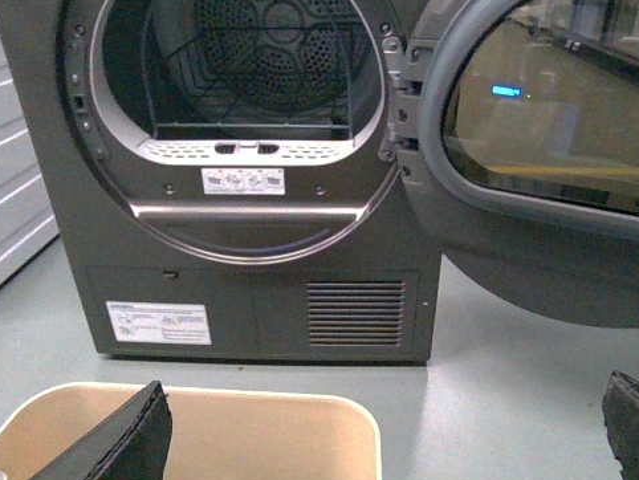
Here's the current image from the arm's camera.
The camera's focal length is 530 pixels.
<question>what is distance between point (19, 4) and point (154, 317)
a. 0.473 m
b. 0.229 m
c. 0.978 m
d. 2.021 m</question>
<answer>a</answer>
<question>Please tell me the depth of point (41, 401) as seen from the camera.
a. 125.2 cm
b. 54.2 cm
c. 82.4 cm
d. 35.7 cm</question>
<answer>b</answer>
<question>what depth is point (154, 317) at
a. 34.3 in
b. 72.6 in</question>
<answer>a</answer>
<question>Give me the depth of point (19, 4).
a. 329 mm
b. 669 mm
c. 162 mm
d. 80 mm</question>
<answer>b</answer>
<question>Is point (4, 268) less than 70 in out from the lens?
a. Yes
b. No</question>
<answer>a</answer>
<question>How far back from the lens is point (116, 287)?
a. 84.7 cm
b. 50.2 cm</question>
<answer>a</answer>
